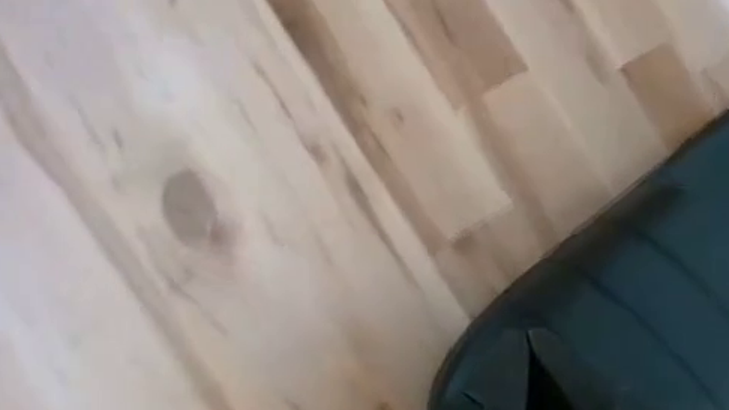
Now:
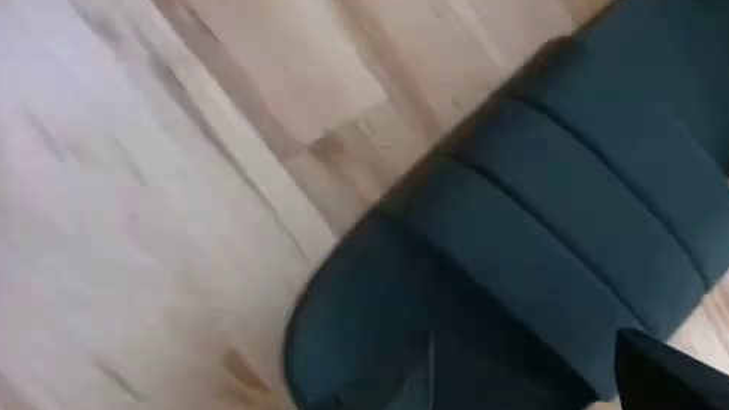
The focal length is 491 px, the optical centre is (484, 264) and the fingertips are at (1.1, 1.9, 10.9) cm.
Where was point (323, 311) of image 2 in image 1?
[465, 375]
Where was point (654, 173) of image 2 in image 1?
out of view
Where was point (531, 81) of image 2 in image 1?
[638, 218]
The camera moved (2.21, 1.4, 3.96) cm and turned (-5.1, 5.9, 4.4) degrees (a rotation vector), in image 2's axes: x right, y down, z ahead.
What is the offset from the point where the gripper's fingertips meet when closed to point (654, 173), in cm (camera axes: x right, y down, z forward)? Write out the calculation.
In image 1: out of view, so can't triangulate
Estimated depth ≈ 14.6 cm
Right of the camera = (x − centre x) × depth ÷ focal length = (654 − 484) × 14.6 ÷ 491 = 5.1 cm
Down from the camera = (y − centre y) × depth ÷ focal length = (173 − 264) × 14.6 ÷ 491 = -2.7 cm
From the fingertips = (right, down, depth) − fingertips = (5.1, -2.7, 14.6) − (1.1, 1.9, 10.9) = (4.0, -4.6, 3.7) cm
If I closed now, would that point be between the fingertips? no
